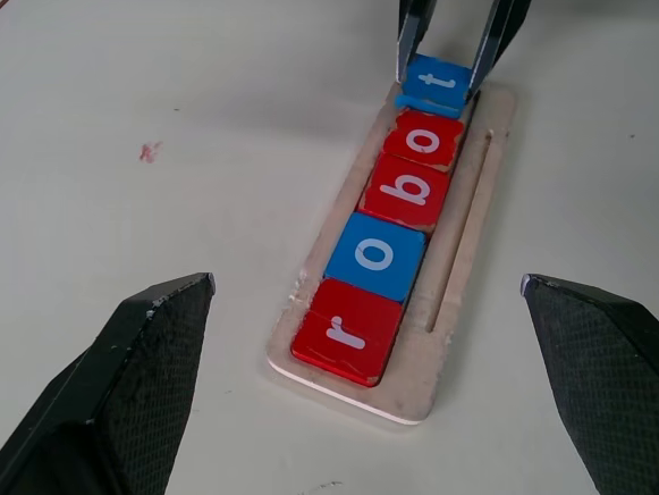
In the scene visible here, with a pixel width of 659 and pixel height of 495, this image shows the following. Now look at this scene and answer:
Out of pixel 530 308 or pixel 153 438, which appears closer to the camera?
pixel 153 438

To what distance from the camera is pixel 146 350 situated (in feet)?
0.23

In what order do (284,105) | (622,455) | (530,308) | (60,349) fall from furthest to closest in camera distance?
1. (284,105)
2. (60,349)
3. (530,308)
4. (622,455)

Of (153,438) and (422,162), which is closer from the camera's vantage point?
(153,438)

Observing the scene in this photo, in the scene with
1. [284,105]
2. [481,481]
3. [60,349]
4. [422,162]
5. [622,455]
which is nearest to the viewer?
[622,455]

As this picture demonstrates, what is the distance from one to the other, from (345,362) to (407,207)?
6.8 centimetres

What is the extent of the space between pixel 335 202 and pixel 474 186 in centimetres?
6.1

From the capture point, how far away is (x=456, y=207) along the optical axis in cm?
18.6

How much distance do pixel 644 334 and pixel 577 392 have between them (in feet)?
0.06

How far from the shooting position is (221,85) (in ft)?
0.74

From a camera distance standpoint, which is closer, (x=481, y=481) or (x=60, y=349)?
(x=481, y=481)

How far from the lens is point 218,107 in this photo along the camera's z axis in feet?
0.72

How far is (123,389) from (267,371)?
9.8cm

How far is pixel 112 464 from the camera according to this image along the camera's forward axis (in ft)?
0.20

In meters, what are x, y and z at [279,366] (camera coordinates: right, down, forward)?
(-0.017, 0.041, 0.153)

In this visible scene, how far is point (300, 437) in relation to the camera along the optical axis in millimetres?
146

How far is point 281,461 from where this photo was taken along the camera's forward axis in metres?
0.14

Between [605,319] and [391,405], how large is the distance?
0.09 meters

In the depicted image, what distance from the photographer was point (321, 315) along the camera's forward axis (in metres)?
0.16

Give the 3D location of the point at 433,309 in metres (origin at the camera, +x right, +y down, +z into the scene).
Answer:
(0.038, 0.023, 0.163)

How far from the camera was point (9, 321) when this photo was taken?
0.16 meters

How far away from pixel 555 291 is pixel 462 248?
90mm

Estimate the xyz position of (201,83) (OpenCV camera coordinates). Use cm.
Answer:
(-6.5, -8.3, 22.7)
